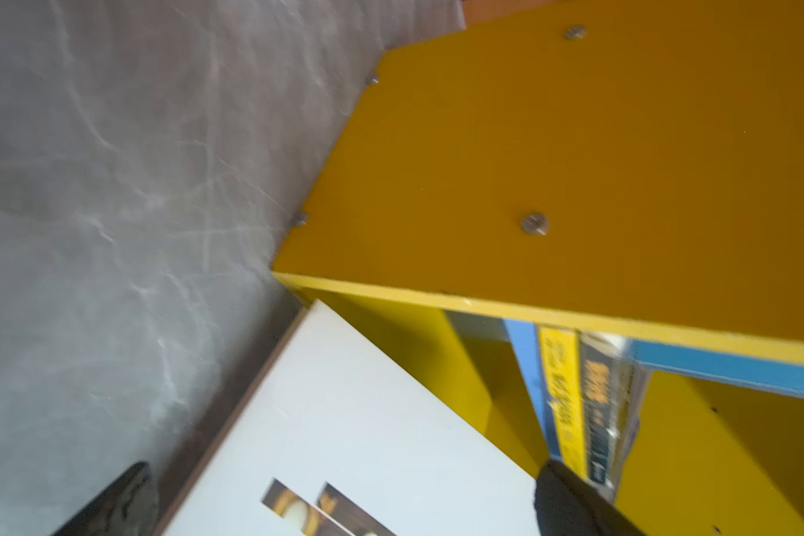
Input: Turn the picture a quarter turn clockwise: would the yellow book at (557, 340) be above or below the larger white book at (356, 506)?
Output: below
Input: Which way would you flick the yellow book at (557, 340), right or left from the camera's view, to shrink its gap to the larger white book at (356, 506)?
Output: left
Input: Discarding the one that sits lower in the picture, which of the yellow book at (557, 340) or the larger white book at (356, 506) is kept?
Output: the yellow book
